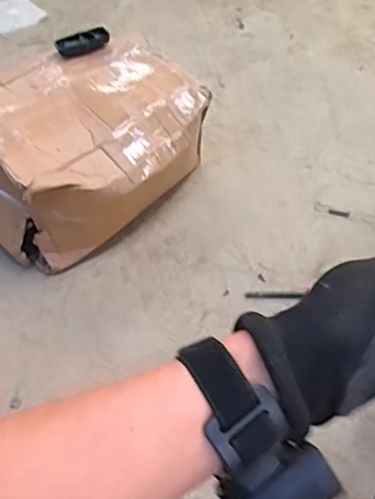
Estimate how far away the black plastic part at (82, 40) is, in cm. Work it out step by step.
Opposite edges: (57, 51), (109, 33)
True size ≈ 11.2 cm
Apparent size = √((109 − 57)² + (51 − 33)²) = 55 px
Focal length ≈ 550 px
Distance = focal length × true size / apparent size = 550 × 11.2 / 55 = 112.0 cm
